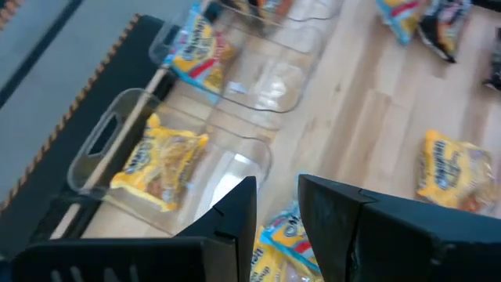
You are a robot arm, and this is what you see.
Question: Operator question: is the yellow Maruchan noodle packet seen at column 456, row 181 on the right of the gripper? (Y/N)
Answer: Y

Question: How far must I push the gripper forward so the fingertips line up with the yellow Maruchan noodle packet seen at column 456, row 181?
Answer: The forward distance from the fingertips along the approach axis to the yellow Maruchan noodle packet seen at column 456, row 181 is 25.7 cm.

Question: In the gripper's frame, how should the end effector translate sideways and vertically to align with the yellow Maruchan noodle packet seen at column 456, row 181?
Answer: The sideways and vertical offset from the gripper's axis to the yellow Maruchan noodle packet seen at column 456, row 181 is 31.2 cm to the right and 13.6 cm down.

